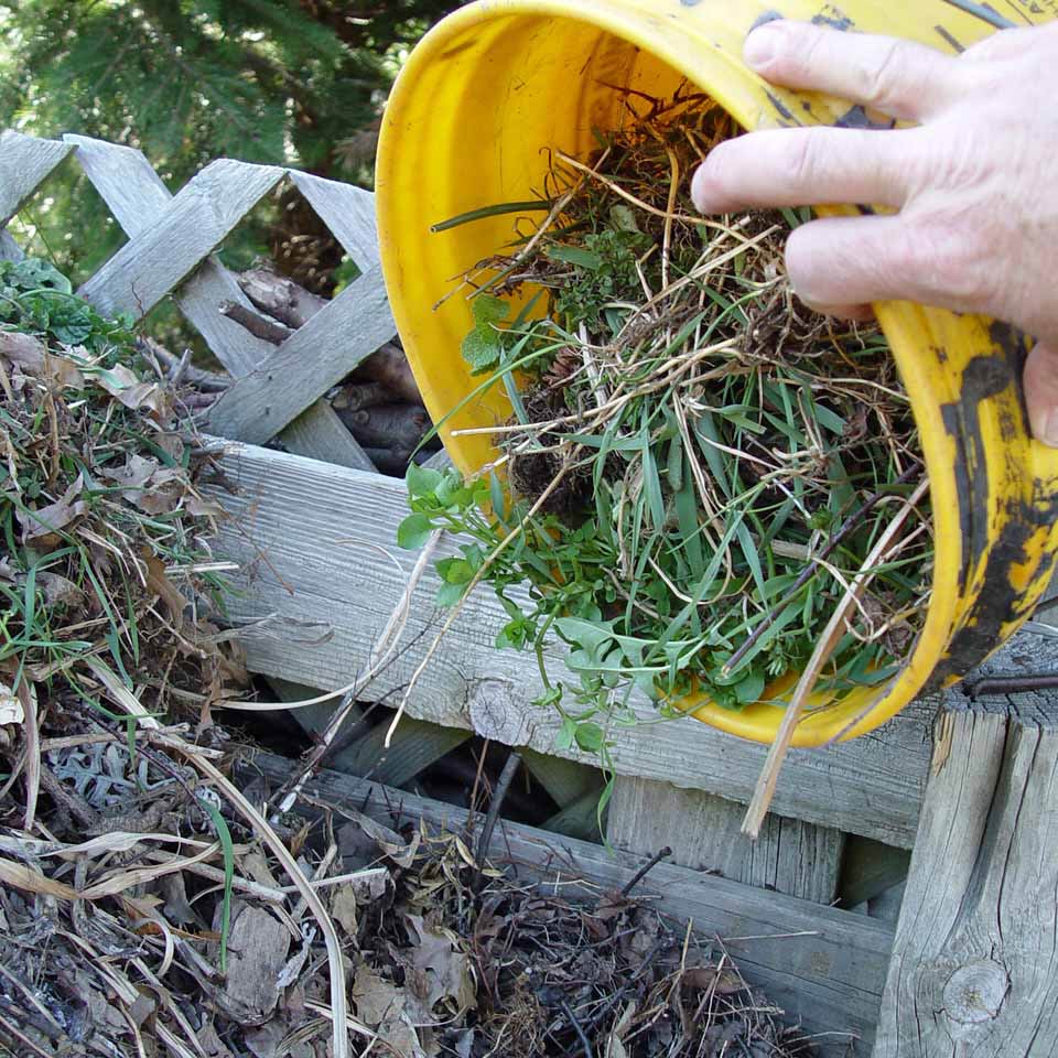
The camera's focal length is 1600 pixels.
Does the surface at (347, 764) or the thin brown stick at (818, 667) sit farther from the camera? the surface at (347, 764)
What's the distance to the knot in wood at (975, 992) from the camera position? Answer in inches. 27.3 inches
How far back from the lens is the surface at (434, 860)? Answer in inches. 33.4 inches
